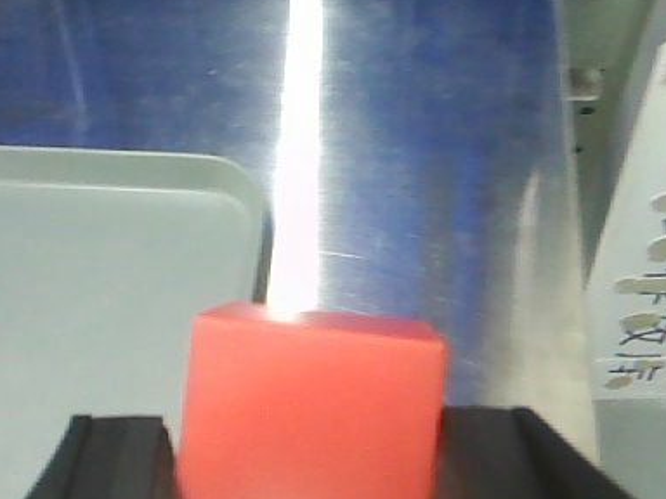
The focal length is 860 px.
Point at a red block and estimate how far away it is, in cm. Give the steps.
Pixel: (306, 458)
Edges: (183, 438), (432, 463)
Apparent span = √((432 - 183)² + (463 - 438)²) = 250 px
Real span ≈ 3.1 cm
Distance = focal length · real span / apparent span = 860 · 3.1 / 250 = 10.7 cm
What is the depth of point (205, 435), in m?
0.106
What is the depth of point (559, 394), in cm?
33.4
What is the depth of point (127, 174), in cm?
39.9
